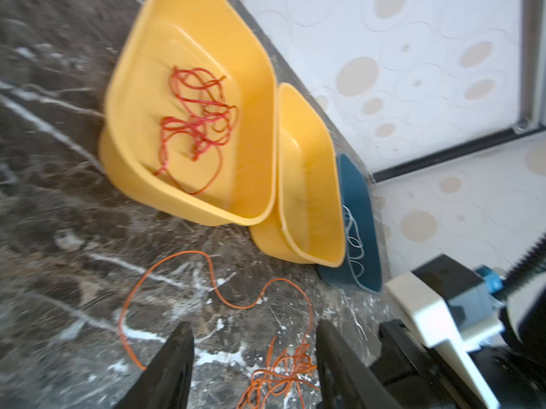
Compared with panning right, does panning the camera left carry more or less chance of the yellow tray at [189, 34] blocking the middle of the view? More
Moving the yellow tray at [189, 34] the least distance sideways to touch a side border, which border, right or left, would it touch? Left
